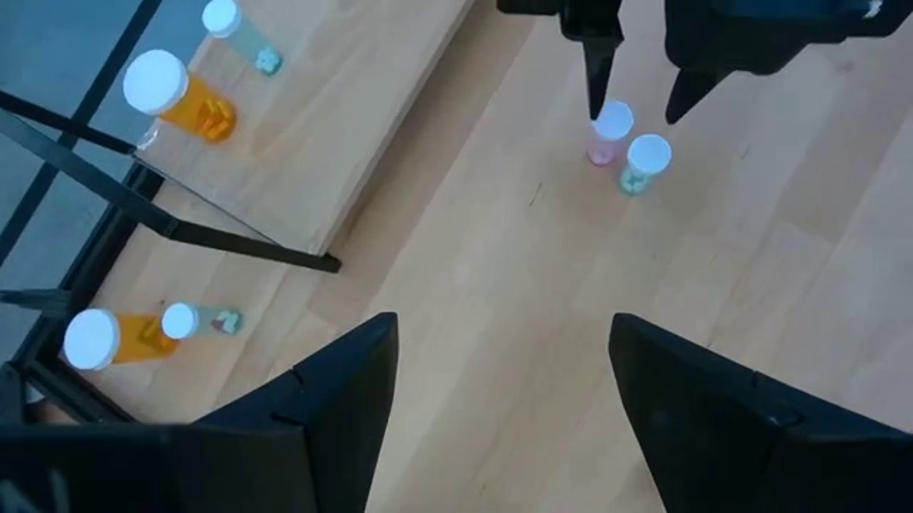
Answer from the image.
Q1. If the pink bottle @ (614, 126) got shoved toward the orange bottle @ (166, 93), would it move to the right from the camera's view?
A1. no

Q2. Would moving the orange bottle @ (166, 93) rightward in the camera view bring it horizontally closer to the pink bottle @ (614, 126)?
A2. yes

